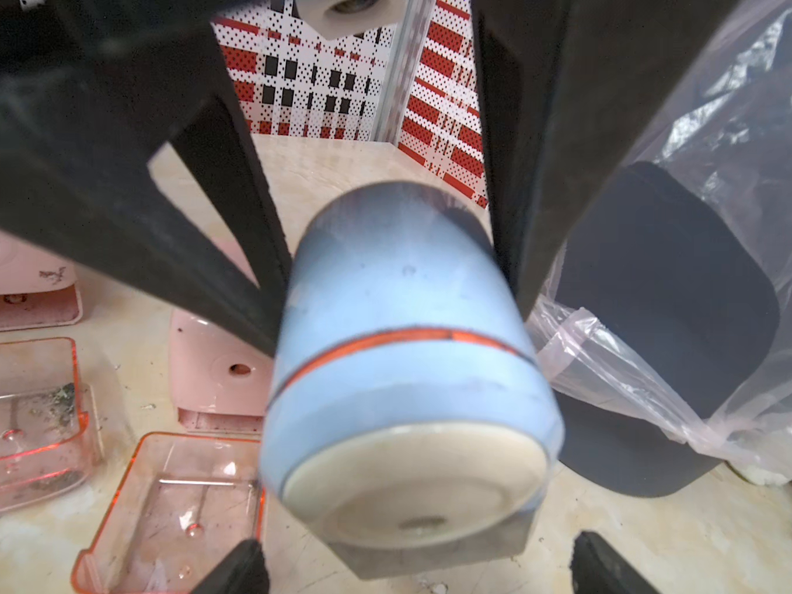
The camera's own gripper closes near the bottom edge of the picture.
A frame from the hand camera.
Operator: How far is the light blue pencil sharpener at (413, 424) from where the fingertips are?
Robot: 5.5 cm
